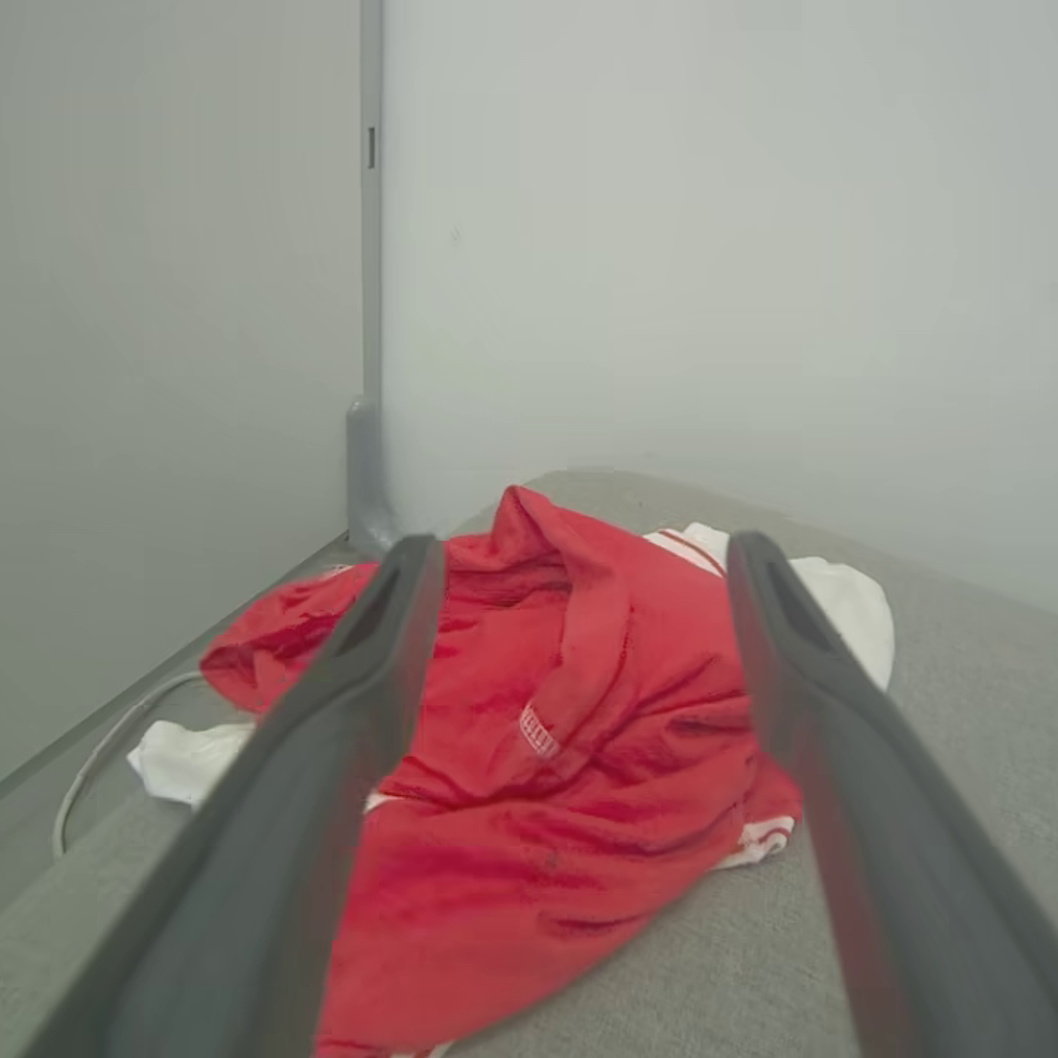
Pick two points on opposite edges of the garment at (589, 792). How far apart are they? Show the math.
True span ≈ 19.1 cm
Edges: (525, 1007), (662, 548)
Apparent span = √((662 − 525)² + (1007 − 548)²) = 479 px
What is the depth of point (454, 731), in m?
0.258
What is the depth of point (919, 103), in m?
0.499
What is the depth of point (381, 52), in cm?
66.1
